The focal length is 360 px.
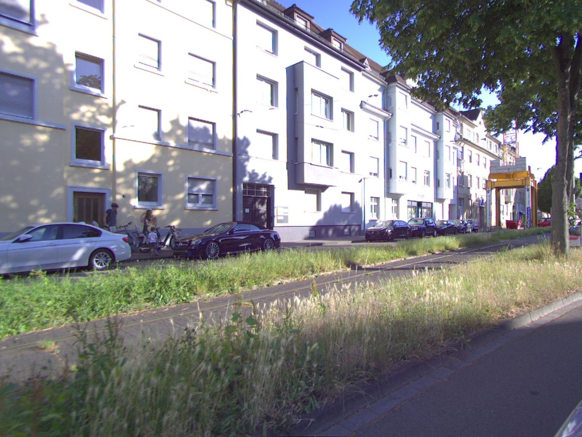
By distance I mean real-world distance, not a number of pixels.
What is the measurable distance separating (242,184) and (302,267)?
38.4ft

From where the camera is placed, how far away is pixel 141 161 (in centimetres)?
1647

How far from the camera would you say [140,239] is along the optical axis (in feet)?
49.5

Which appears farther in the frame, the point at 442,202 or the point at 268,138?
the point at 442,202

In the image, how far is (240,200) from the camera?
66.5ft

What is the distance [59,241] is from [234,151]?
1108 cm

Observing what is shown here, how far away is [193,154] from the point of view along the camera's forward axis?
18.3 metres

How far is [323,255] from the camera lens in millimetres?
10452

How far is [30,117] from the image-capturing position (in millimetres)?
13730

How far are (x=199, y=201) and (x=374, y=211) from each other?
17.3m

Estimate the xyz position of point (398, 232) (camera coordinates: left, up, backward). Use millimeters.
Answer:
(-7531, -910, -24788)

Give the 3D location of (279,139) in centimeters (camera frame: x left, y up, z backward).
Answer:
(72, 473, -2247)

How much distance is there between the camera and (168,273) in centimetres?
686

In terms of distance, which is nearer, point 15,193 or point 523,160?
point 15,193

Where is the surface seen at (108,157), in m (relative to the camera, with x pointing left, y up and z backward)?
(7.65, 2.47, -15.61)

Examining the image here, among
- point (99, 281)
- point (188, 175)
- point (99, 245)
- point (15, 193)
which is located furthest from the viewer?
point (188, 175)

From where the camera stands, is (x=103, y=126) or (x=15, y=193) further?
(x=103, y=126)

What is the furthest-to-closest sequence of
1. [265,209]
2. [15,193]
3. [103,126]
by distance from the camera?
[265,209], [103,126], [15,193]

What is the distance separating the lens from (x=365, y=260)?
1165 centimetres

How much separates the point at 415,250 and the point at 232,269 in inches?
360

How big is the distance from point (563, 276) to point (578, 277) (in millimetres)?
261

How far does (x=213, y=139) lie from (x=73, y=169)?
6.84 m

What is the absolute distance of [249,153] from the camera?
20720 mm
